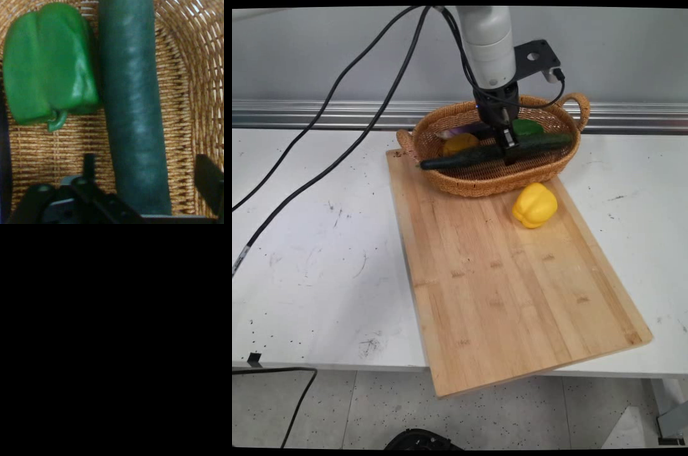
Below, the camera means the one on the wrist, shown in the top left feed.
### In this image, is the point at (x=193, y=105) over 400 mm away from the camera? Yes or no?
no

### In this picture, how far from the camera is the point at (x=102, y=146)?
~267 mm

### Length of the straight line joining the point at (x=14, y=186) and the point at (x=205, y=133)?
~171 mm

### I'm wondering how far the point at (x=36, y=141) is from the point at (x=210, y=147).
~148 mm

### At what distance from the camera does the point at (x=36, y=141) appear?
~272 mm

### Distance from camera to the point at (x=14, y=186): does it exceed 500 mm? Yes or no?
no

